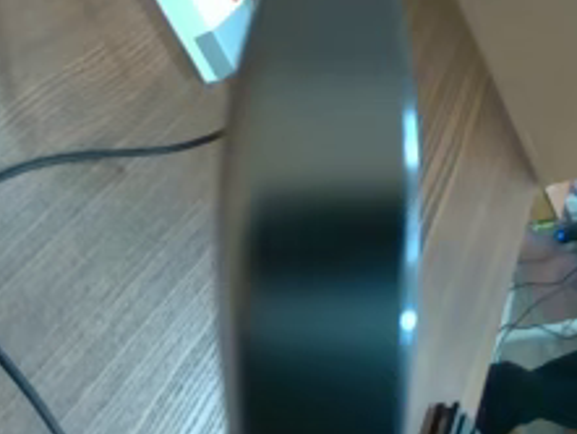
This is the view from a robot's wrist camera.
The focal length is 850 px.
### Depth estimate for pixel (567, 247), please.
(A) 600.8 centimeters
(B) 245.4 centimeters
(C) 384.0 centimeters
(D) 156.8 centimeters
(B)

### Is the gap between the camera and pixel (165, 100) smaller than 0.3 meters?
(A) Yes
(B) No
(B)

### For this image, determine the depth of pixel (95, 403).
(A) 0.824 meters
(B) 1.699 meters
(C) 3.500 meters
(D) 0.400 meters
(D)

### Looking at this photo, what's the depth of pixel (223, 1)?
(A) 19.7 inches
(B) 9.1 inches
(A)

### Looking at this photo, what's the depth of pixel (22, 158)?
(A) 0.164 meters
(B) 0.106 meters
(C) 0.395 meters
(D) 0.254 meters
(C)

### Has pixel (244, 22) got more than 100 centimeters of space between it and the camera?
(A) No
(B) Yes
(A)

